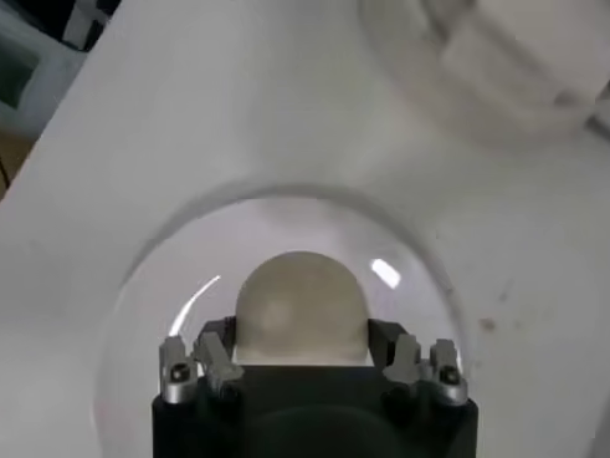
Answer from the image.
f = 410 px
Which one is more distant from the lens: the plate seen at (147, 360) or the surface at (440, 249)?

Looks like the surface at (440, 249).

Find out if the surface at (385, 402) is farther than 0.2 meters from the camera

No

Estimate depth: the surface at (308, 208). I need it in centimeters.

Looks like 35.0 centimeters.

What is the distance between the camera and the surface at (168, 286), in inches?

13.0 inches from the camera.

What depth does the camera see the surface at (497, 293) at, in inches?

It's roughly 15.6 inches from the lens.

